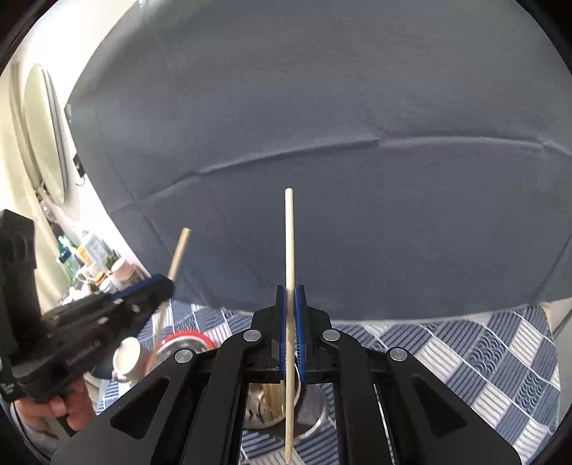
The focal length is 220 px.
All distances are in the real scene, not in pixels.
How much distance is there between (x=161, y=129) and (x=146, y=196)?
0.137 meters

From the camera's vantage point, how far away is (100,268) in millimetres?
546

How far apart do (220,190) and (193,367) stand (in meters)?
0.237

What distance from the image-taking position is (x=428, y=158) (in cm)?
16.7

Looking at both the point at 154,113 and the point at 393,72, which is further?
the point at 154,113

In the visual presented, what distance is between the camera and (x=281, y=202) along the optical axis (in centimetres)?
25.1

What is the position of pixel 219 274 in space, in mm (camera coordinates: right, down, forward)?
(-123, 68, 392)

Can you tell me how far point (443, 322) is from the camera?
298mm

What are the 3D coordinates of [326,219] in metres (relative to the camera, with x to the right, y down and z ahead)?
(0.047, -0.022, 0.248)

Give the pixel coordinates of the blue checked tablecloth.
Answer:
[483, 358]

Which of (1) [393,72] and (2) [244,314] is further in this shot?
(2) [244,314]

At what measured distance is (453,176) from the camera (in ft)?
0.546

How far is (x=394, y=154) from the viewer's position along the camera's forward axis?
0.178 metres

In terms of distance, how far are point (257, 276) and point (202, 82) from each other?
294 millimetres

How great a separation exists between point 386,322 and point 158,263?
507 mm

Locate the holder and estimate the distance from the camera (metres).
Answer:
(315,411), 0.200 metres

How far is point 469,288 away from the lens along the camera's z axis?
244mm

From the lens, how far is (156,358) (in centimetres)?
30.3

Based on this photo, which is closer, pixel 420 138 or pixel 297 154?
pixel 420 138
